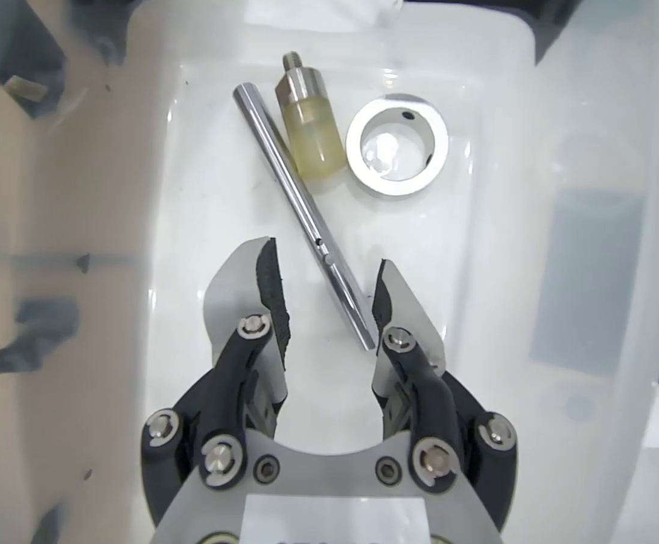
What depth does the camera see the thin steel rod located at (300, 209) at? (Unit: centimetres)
~15.0 cm

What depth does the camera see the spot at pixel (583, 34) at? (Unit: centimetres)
~8.7 cm

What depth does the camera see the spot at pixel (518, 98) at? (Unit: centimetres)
~14.3 cm

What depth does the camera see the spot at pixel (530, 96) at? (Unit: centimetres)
~14.1 cm

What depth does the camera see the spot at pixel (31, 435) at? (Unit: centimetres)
~10.7 cm

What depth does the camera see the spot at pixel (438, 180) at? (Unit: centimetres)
~15.2 cm

